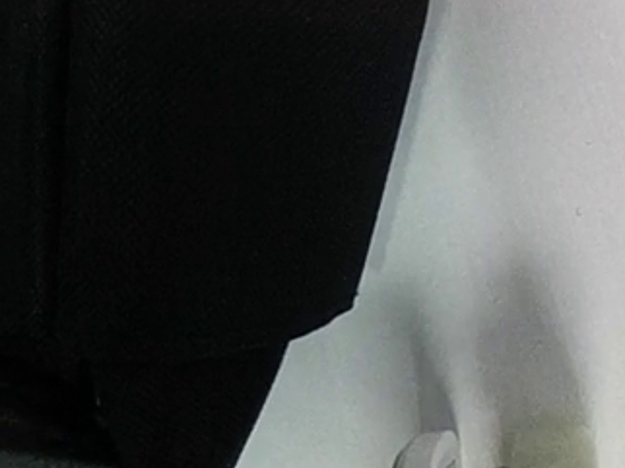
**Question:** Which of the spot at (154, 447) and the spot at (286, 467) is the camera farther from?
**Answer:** spot at (286, 467)

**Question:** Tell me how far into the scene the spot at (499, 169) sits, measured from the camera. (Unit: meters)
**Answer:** 0.140

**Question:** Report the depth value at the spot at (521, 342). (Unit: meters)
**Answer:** 0.138

